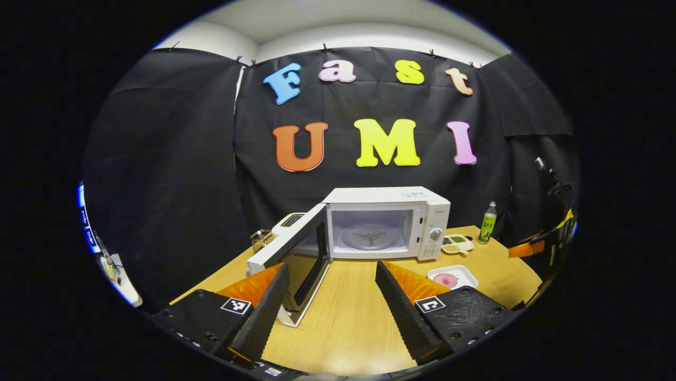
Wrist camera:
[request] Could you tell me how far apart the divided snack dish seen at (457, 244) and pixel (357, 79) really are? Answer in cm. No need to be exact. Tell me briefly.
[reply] 105 cm
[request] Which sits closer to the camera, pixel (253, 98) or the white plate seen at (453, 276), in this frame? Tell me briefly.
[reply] It's the white plate seen at (453, 276).
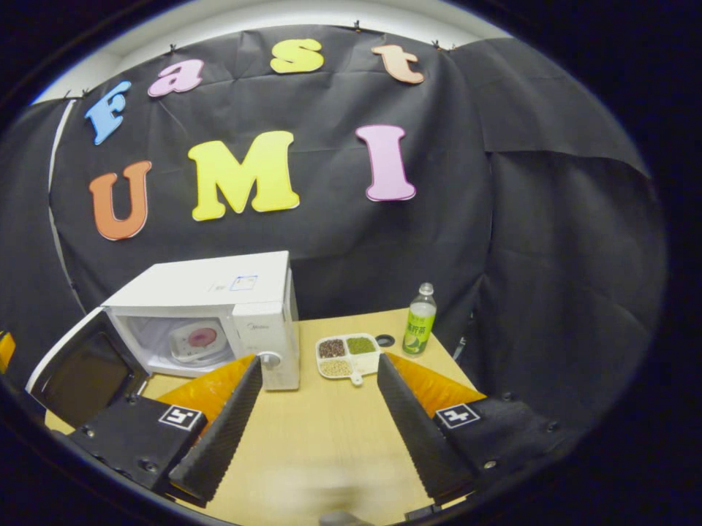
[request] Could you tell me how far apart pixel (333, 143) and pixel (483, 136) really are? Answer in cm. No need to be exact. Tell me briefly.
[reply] 63 cm
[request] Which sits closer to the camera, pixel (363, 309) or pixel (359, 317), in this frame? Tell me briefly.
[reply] It's pixel (359, 317).
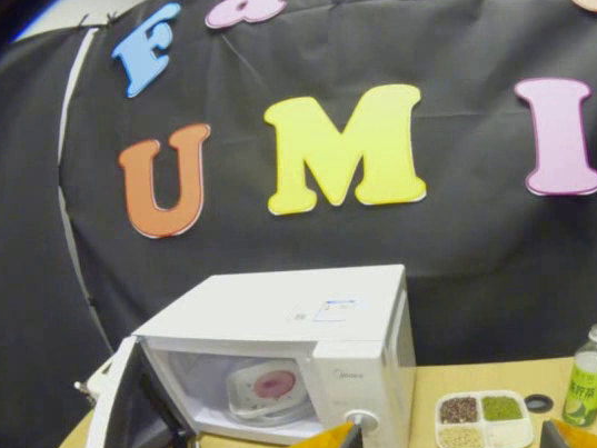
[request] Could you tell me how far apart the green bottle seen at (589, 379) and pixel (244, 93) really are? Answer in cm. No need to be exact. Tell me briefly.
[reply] 95 cm
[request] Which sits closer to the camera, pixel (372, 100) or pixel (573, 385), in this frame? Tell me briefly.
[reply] It's pixel (573, 385).
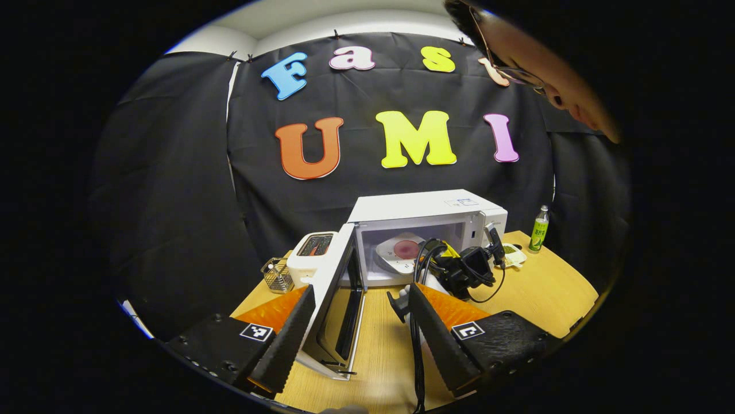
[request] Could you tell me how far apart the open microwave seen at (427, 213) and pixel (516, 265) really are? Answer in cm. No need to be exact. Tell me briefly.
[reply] 40 cm
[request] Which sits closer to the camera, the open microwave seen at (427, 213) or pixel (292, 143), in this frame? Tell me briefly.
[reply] It's the open microwave seen at (427, 213).
